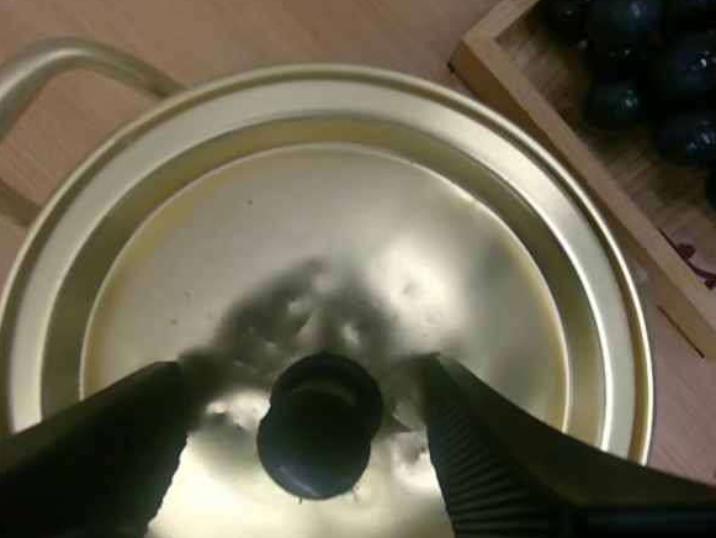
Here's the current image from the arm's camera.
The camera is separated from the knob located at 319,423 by 10.7 centimetres.
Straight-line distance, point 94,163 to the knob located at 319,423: 8.5 centimetres.
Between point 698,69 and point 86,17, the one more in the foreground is point 698,69.
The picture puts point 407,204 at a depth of 12.7 centimetres.
